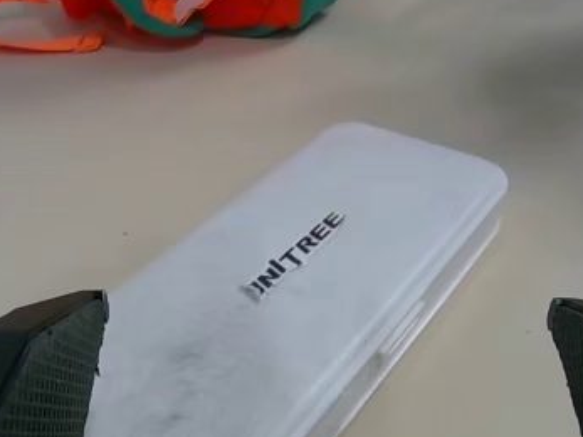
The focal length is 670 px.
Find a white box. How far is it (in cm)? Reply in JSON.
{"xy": [252, 340], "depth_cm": 17.6}
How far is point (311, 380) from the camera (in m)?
0.17
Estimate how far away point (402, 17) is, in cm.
42.8
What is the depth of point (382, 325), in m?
0.18
